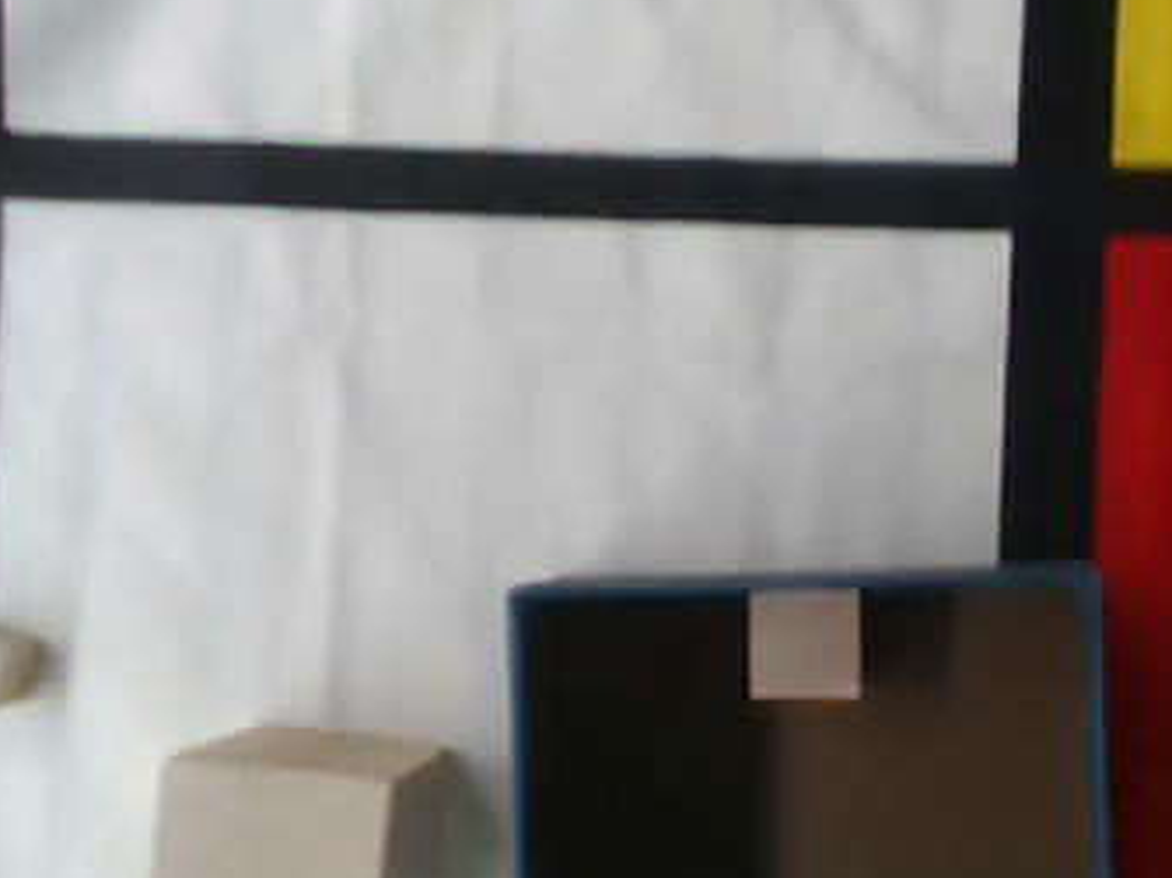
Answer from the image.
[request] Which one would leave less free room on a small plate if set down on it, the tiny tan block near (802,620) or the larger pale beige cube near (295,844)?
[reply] the larger pale beige cube
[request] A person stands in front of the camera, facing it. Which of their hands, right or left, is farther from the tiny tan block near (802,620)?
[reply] right
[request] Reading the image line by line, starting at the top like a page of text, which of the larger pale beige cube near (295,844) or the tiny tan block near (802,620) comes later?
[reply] the larger pale beige cube
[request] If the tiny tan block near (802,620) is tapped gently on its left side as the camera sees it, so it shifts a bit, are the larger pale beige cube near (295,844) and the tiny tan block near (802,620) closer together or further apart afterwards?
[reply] further apart
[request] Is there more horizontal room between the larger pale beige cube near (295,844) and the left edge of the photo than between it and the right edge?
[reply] no
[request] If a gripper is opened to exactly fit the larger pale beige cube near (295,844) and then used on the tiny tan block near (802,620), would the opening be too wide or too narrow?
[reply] too wide
